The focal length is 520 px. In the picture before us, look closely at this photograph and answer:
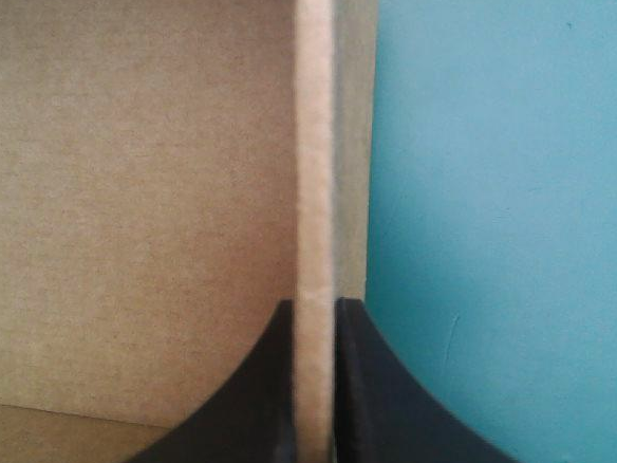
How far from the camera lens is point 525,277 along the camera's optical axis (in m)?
0.210

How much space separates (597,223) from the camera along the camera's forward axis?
0.675 ft

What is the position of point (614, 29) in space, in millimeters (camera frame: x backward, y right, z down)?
(-204, 122, -80)

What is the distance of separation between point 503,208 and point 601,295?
49 mm

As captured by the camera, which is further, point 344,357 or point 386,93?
point 386,93

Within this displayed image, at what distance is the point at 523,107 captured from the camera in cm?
21.0

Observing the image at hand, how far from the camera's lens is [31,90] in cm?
18.0

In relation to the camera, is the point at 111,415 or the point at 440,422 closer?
the point at 440,422

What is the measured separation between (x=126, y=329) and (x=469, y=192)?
14.1 centimetres

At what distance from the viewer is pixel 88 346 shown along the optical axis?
7.38 inches

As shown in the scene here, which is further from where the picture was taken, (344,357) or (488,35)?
(488,35)

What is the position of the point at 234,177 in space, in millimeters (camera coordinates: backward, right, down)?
(-176, -25, -18)

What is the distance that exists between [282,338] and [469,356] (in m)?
0.139

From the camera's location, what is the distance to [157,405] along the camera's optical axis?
0.186m

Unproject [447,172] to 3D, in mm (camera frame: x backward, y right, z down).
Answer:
(-215, 58, -24)

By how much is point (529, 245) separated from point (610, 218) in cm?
3.2

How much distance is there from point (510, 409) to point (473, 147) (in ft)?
0.346

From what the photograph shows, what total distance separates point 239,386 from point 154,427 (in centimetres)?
11.9

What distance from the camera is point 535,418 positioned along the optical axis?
0.692 feet

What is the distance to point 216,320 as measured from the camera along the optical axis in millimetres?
181

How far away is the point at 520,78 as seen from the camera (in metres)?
0.210
